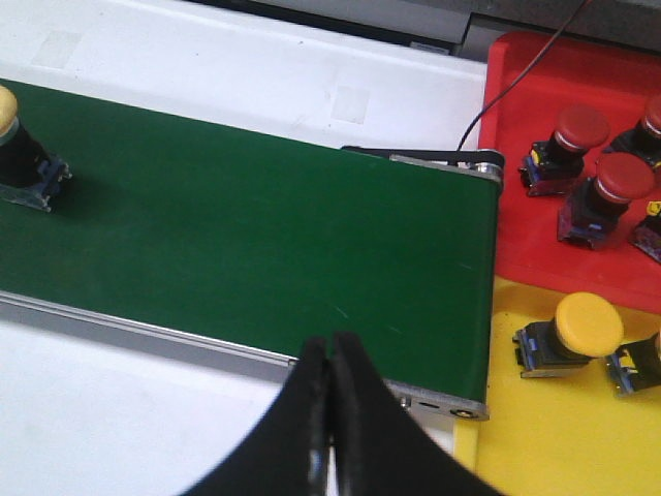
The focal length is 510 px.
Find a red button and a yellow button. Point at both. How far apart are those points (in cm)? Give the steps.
Red button: pixel (584, 126), depth: about 36.2 cm
Yellow button: pixel (589, 322), depth: about 29.3 cm
Offset in the image plane: about 13.1 cm
Depth offset = 36.2 - 29.3 = 6.9 cm
Distance = sqrt(offset in the image plane^2 + depth offset^2) = sqrt(13.1^2 + 6.9^2) = 14.8 cm
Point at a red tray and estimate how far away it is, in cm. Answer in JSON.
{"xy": [606, 78], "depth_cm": 46.9}
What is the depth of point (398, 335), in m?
0.29
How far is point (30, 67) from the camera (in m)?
0.47
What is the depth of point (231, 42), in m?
0.49
